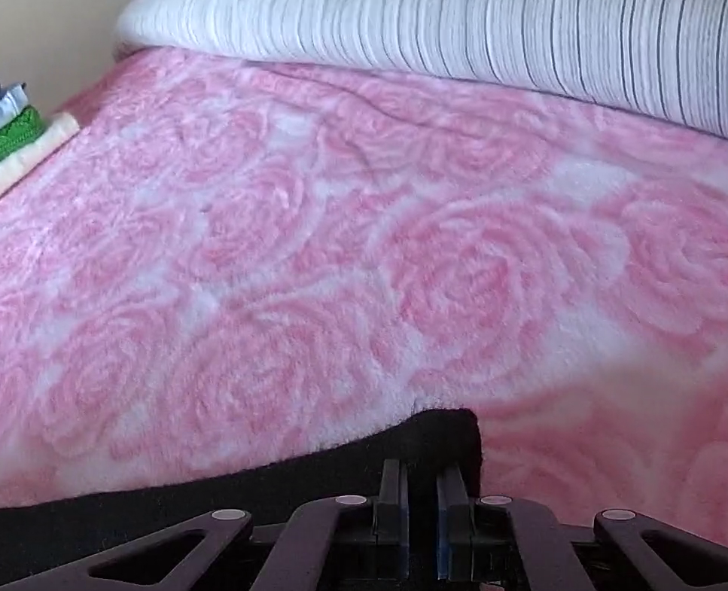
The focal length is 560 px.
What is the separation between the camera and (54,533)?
202mm

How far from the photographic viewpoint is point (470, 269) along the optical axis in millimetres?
291

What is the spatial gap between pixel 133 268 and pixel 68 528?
0.788 ft

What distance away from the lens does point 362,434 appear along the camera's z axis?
246 mm

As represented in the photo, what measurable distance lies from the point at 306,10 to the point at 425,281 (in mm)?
359

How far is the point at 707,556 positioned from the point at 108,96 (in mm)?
890

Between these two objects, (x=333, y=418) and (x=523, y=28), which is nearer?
(x=333, y=418)

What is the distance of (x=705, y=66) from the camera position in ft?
0.876

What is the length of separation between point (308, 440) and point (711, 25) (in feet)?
1.043

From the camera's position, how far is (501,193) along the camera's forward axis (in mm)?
321

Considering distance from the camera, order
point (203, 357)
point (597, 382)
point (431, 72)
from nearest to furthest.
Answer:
1. point (597, 382)
2. point (203, 357)
3. point (431, 72)

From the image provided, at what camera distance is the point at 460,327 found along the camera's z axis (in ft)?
0.879

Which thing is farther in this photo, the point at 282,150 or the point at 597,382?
the point at 282,150

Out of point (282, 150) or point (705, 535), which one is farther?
point (282, 150)

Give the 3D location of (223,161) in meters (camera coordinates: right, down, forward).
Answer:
(-0.124, -0.118, 0.475)

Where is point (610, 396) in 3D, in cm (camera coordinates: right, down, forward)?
(10.3, 4.2, 21.8)

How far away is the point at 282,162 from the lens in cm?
43.2

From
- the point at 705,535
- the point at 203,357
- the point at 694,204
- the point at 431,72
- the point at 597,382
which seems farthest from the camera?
the point at 431,72

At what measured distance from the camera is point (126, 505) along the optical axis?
0.204 metres

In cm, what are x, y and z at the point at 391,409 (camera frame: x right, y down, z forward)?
(1.2, 5.1, 25.0)

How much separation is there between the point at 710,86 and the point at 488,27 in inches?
6.53

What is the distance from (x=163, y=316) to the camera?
0.349 meters

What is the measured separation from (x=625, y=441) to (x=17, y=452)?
0.350m
